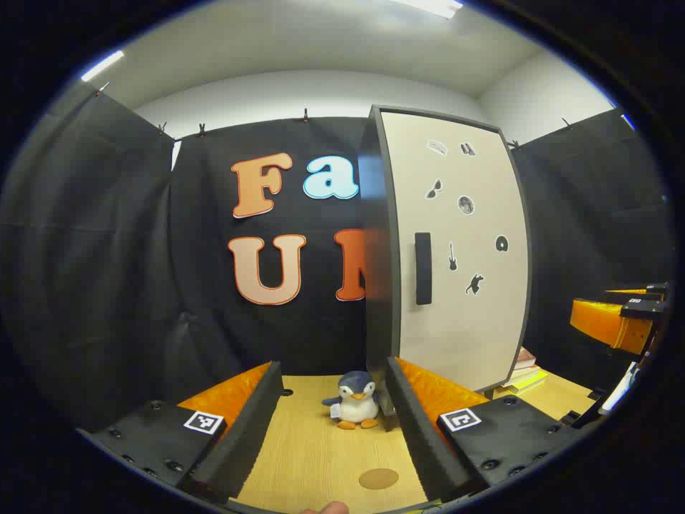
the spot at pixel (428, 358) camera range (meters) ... 0.449
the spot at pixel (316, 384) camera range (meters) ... 0.843
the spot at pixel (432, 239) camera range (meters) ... 0.447
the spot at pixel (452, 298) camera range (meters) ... 0.452
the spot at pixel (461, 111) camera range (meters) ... 1.096
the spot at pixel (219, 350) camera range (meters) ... 0.910
